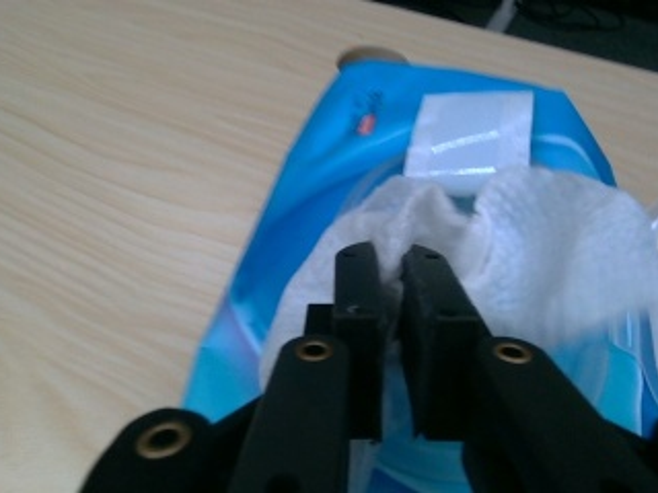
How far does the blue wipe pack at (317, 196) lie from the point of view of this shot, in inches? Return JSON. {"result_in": 6.1}
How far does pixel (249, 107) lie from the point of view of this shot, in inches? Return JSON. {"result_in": 10.8}
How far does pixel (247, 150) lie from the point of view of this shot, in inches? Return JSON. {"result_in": 9.9}
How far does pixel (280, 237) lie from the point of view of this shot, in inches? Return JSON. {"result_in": 5.8}
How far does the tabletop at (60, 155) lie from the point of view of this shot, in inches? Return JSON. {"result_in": 9.8}
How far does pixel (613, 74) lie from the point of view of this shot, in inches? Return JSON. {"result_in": 12.0}
